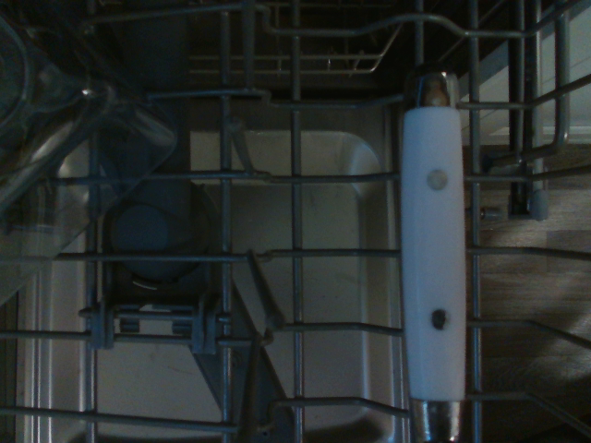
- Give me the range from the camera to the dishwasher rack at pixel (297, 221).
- 23.8 cm.
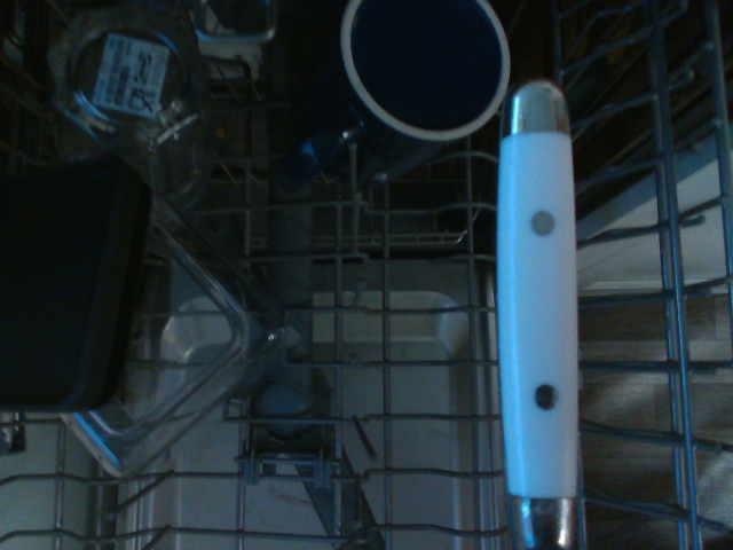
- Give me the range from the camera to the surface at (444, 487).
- 78.1 cm.
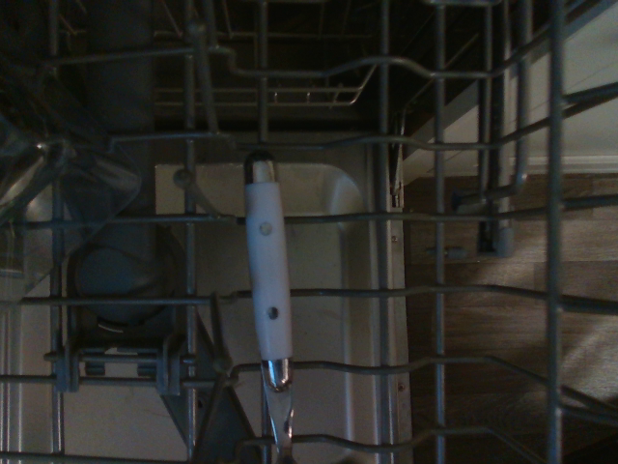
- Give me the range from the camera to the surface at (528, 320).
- 92.1 cm.
